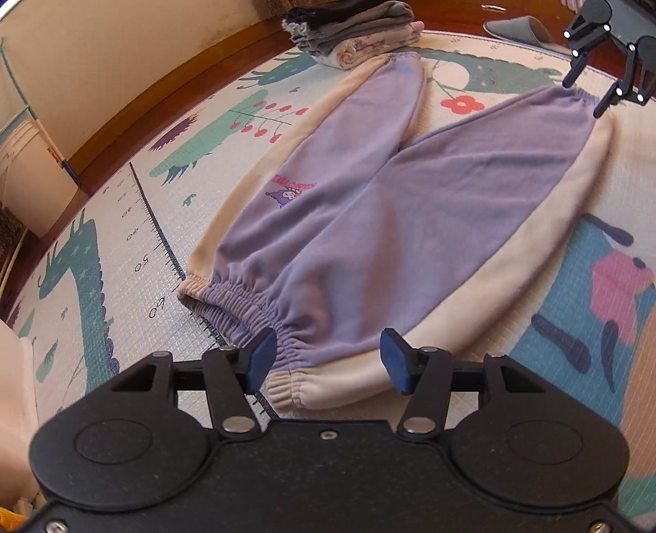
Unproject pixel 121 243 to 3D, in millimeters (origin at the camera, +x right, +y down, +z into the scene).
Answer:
(-349, -34, 427)

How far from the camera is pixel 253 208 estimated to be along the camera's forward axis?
0.317m

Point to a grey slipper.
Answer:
(521, 30)

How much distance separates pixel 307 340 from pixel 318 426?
0.151m

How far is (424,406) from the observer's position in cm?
6.6

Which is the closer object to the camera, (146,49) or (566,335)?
(566,335)

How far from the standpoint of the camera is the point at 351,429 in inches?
2.34

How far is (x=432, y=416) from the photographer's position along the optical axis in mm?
62

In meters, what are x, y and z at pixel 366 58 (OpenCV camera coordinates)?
(0.078, -0.437, 0.538)

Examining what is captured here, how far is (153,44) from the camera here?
3.153ft

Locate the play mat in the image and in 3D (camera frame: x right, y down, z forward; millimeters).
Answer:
(122,254), at (-329, -15, 406)

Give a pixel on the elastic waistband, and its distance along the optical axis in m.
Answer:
(245, 311), 0.244 m

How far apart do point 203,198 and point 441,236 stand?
32.6cm

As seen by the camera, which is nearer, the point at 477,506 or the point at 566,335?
the point at 477,506

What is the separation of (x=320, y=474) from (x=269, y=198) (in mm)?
305

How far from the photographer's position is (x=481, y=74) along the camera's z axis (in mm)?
393

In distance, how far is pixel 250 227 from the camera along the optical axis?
0.303m

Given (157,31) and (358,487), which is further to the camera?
(157,31)

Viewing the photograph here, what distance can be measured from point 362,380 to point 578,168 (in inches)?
11.85

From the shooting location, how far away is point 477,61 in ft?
1.403
